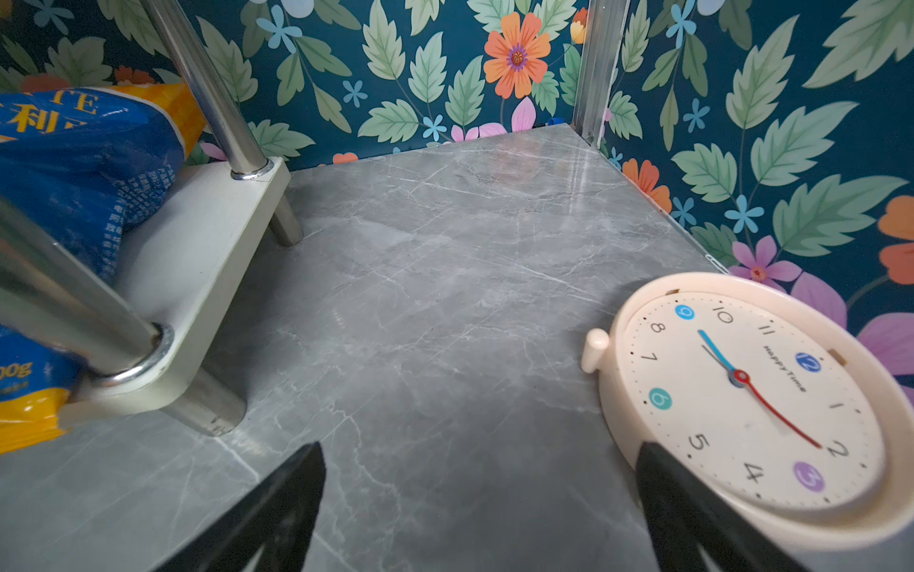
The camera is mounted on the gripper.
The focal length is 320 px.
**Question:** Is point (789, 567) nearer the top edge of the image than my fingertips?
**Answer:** No.

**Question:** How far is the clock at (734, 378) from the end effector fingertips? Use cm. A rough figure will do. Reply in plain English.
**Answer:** 14 cm away.

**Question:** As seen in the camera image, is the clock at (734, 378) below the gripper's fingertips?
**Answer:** No.

